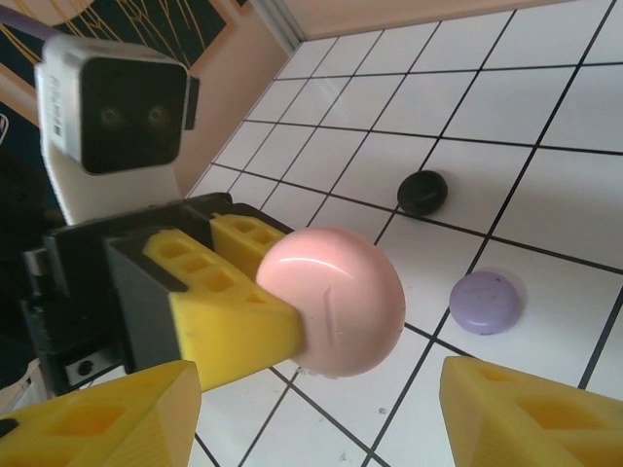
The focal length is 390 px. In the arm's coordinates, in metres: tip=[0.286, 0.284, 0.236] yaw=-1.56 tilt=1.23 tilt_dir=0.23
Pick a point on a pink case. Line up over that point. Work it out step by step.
Pink case: at (331, 302)
Spot straight below the gripper: below the image
Offset right in the image: about 0.001 m
Offset up in the image: about 0.023 m
Image right, in the arm's axes = (cos(yaw), sin(yaw)) = (cos(-1.56), sin(-1.56)) = (0.011, -1.000)
Image up, in the arm's axes = (-sin(yaw), cos(yaw)) = (1.000, 0.011)
Move = offset right * image right + offset up * image up = 0.001 * (0.011, -1.000) + 0.023 * (1.000, 0.011) = (0.023, -0.001) m
Target = tip + move = (0.286, 0.284) + (0.023, -0.001) = (0.309, 0.283) m
Length of the move = sqrt(0.023^2 + (-0.001)^2) = 0.023 m
Lined up before the move (within 0.02 m)? 0.023 >= 0.02, so no
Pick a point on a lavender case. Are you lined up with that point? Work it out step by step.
Lavender case: at (485, 302)
Spot straight below the gripper: below the image
Offset right in the image: about 0.025 m
Offset up in the image: about 0.112 m
Image right, in the arm's axes = (cos(yaw), sin(yaw)) = (cos(-1.56), sin(-1.56)) = (0.011, -1.000)
Image up, in the arm's axes = (-sin(yaw), cos(yaw)) = (1.000, 0.011)
Move = offset right * image right + offset up * image up = 0.025 * (0.011, -1.000) + 0.112 * (1.000, 0.011) = (0.112, -0.024) m
Target = tip + move = (0.286, 0.284) + (0.112, -0.024) = (0.398, 0.260) m
Length of the move = sqrt(0.112^2 + (-0.024)^2) = 0.115 m
Lined up (within 0.02 m)? 0.115 >= 0.02, so no
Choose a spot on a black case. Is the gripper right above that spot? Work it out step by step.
Black case: at (423, 193)
Spot straight below the gripper: below the image
Offset right in the image: about 0.005 m
Offset up in the image: about 0.236 m
Image right, in the arm's axes = (cos(yaw), sin(yaw)) = (cos(-1.56), sin(-1.56)) = (0.011, -1.000)
Image up, in the arm's axes = (-sin(yaw), cos(yaw)) = (1.000, 0.011)
Move = offset right * image right + offset up * image up = 0.005 * (0.011, -1.000) + 0.236 * (1.000, 0.011) = (0.236, -0.002) m
Target = tip + move = (0.286, 0.284) + (0.236, -0.002) = (0.522, 0.282) m
Length of the move = sqrt(0.236^2 + (-0.002)^2) = 0.236 m
Lined up (within 0.02 m)? 0.236 >= 0.02, so no
